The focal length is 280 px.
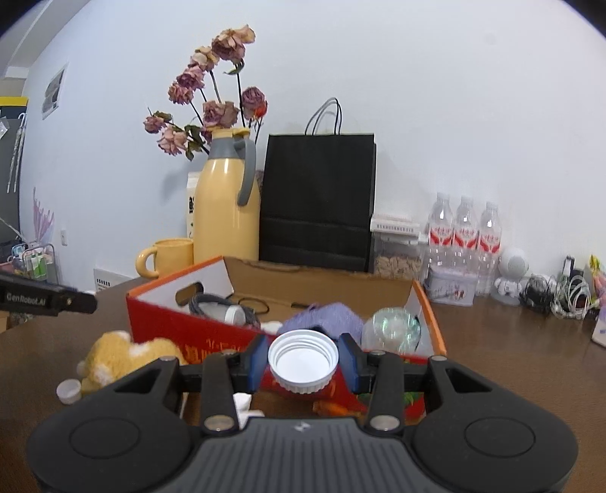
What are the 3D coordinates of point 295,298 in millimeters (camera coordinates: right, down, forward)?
(-12, 41, 464)

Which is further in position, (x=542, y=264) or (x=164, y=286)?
(x=542, y=264)

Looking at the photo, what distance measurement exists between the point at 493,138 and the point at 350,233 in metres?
0.45

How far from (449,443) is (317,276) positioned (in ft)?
1.32

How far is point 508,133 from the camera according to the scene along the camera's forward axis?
0.50 meters

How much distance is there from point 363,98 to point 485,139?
32.5 cm

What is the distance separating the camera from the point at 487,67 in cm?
46.4

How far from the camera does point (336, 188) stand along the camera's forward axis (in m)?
0.57

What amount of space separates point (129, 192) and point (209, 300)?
0.88 m

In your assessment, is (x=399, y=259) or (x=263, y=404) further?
(x=399, y=259)

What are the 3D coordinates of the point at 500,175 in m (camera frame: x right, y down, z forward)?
(0.483, -0.240, 0.537)

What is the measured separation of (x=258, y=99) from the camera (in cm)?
50.8

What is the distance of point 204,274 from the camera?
1.380ft

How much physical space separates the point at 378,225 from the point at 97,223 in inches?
47.35

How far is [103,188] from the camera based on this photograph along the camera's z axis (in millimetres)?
966

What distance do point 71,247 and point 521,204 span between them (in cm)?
191.6

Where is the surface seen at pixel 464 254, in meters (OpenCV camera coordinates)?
(0.367, -0.043, 0.568)

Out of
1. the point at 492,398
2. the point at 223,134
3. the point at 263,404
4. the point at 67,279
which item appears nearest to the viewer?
the point at 492,398

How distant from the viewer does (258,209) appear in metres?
0.56

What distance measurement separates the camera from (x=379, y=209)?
66.1 centimetres

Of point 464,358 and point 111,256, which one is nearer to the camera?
point 464,358

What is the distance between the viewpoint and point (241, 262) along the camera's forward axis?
474 mm

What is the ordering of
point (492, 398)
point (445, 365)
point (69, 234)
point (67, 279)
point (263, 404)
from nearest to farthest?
point (492, 398) → point (445, 365) → point (263, 404) → point (69, 234) → point (67, 279)
